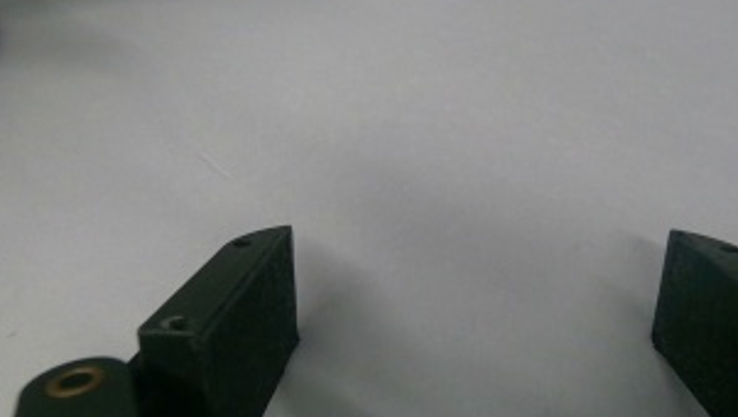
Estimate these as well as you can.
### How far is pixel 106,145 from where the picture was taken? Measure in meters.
It's 0.135 m away.

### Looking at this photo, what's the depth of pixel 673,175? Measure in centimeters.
About 11.5 cm from the camera.

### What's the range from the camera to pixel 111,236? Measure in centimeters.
12.1 cm or so.

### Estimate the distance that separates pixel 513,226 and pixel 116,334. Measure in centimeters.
I'd say 8.3 cm.

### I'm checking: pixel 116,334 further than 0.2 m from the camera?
no

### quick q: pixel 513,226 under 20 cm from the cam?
yes

